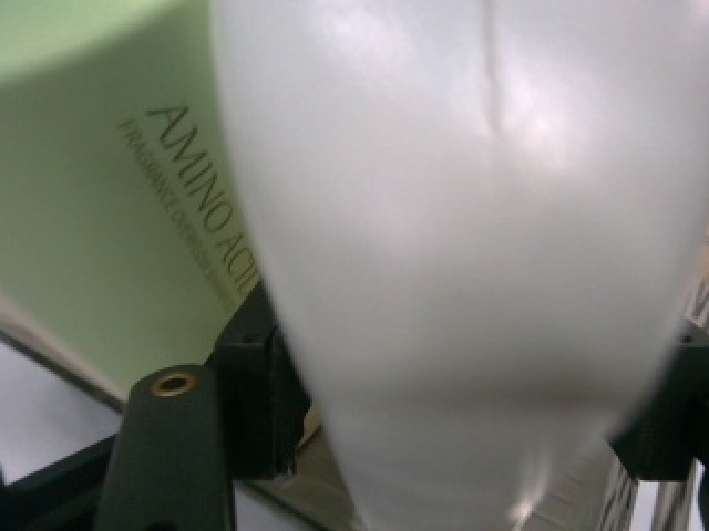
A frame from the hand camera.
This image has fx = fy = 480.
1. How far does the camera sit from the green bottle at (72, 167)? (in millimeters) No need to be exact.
88 millimeters.
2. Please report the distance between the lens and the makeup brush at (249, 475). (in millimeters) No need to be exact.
Not in the image.
